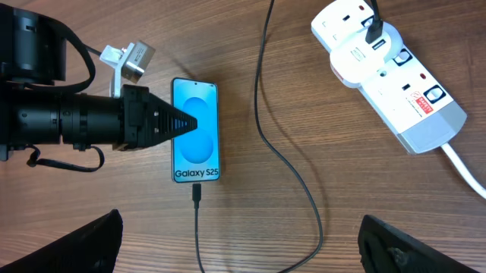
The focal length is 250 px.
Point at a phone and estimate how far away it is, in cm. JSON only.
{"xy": [194, 94], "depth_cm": 36.2}
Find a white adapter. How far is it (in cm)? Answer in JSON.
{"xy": [377, 67], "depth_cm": 26.0}
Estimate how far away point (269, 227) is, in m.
0.35
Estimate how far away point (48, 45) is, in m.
0.23
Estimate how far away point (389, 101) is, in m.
0.28
